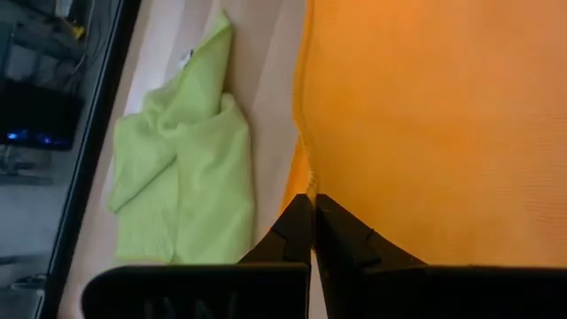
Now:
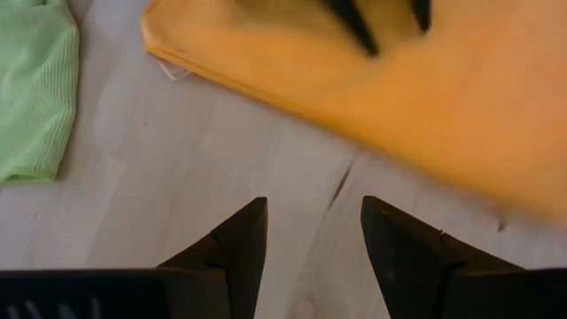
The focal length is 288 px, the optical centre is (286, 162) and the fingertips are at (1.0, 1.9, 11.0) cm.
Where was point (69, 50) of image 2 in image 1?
[244, 149]
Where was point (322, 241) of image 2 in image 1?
out of view
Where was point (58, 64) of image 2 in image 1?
[238, 164]
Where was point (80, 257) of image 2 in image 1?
out of view
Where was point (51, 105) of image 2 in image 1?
[236, 203]
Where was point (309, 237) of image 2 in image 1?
out of view
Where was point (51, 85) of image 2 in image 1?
[235, 184]
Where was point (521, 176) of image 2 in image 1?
out of view
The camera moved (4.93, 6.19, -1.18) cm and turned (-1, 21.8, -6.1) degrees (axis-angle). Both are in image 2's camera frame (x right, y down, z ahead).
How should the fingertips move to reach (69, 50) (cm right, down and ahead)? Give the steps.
In image 1: (244, 149)
Lens distortion: small
With the camera's turn undone = (244, 149) rotated by (1, -21.8, 6.1) degrees = (121, 130)
Shift in y = 130 - 50 = 80 px
Pixels from centre = 130 - 162 = -32 px
Depth = (focal length * move down - pixels from centre * move ahead) / shift = (288 * 6.19 - (-32) * (-1.18)) / 80 = (1782.72 - 37.76) / 80 = 1744.96 / 80 = 21.8 cm
Right of the camera ~ -16.6 cm
Down from the camera ~ -8.6 cm
From the fingertips = (right, down, depth) - fingertips = (-16.6, -8.6, 21.8) - (1.0, 1.9, 11.0) = (-17.6, -10.5, 10.8) cm
Between the fingers? no
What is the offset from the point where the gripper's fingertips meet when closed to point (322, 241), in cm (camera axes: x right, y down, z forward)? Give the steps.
In image 1: out of view, so can't triangulate
Depth by eye ~ 17.0 cm
Right of the camera = (x - centre x) * depth / focal length = (322 - 286) * 17.0 / 288 = 2.1 cm
Down from the camera = (y - centre y) * depth / focal length = (241 - 162) * 17.0 / 288 = 4.7 cm
From the fingertips = (right, down, depth) - fingertips = (2.1, 4.7, 17.0) - (1.0, 1.9, 11.0) = (1.1, 2.8, 6.0) cm
Between the fingers? no
